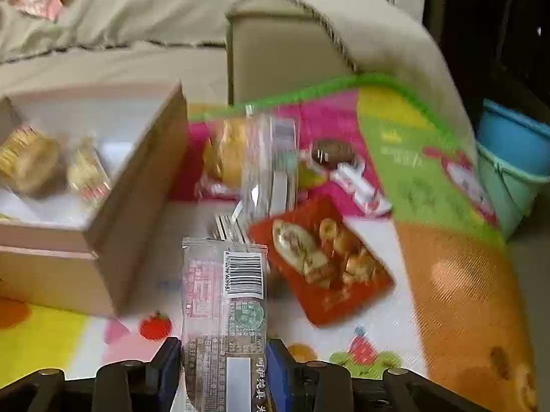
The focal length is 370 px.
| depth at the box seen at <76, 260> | 17 cm |
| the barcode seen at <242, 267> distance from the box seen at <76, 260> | 8 cm |
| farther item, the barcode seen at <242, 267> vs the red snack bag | the red snack bag |
